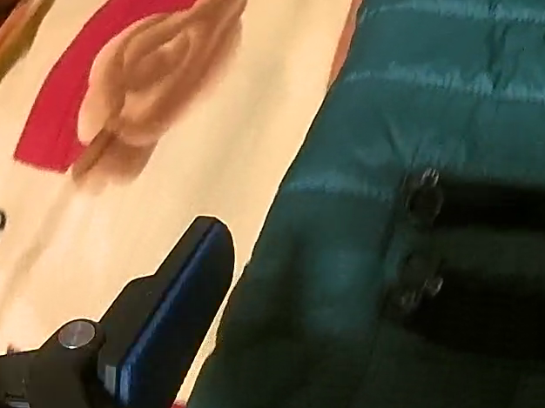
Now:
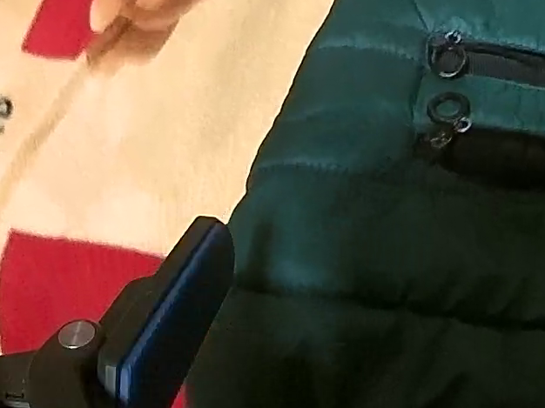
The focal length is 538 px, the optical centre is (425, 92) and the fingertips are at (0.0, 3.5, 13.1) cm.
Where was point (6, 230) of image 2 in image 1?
[4, 345]
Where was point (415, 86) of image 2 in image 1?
[388, 236]
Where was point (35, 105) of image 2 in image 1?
[26, 221]
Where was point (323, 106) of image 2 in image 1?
[291, 260]
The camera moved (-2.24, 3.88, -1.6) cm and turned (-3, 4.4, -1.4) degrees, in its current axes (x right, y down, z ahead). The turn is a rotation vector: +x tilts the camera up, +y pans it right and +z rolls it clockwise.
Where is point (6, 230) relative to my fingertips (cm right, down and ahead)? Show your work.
In image 1: (4, 345)
Lens distortion: too large to triangulate
Depth ≈ 16.1 cm
Right of the camera ≈ -16.7 cm
Down from the camera ≈ 5.5 cm
From the fingertips = (right, down, depth) − fingertips = (-16.7, 5.5, 16.1) − (0.0, 3.5, 13.1) = (-16.7, 2.0, 3.0) cm
Between the fingers? no
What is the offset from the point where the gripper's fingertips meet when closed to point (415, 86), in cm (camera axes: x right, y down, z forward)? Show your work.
In image 1: (388, 236)
Lens distortion: small
Corrected for the turn = (388, 236) rotated by (3, -4.4, 1.4) degrees = (344, 206)
Parallax in y = 206 − 86 = 120 px
Pixels from centre = 206 − 92 = 114 px
Depth = (focal length × move down − pixels from centre × move ahead) / parallax = (538 × 3.88 − 114 × (-1.6)) / 120 = (2087.44 − (-182.4)) / 120 = 2269.84 / 120 = 18.9 cm
Right of the camera = (x − centre x) × depth / focal length = (415 − 425) × 18.9 / 538 = -0.4 cm
Down from the camera = (y − centre y) × depth / focal length = (86 − 92) × 18.9 / 538 = -0.2 cm
From the fingertips = (right, down, depth) − fingertips = (-0.4, -0.2, 18.9) − (0.0, 3.5, 13.1) = (-0.4, -3.7, 5.8) cm
Between the fingers? no
